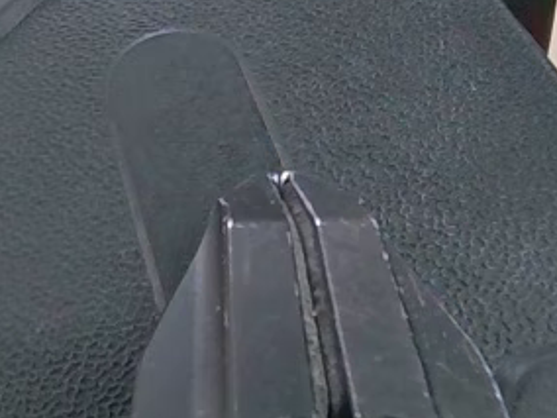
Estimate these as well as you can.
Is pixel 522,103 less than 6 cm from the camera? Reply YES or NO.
NO
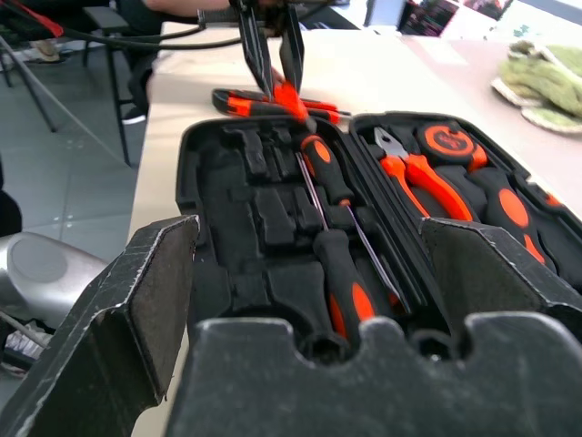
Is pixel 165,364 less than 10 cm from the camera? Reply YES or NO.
YES
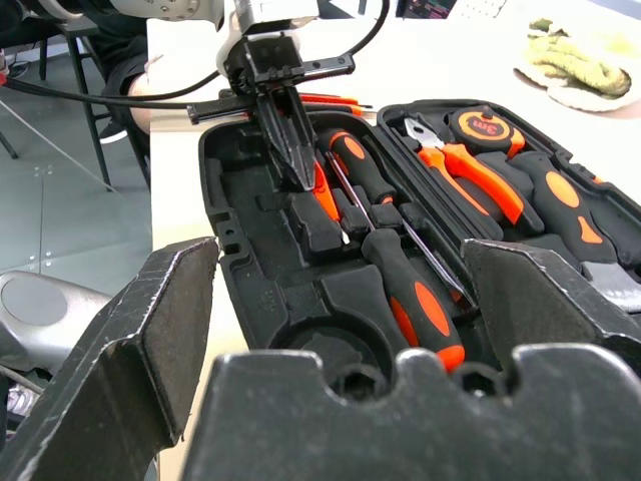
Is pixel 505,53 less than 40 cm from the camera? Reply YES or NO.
NO
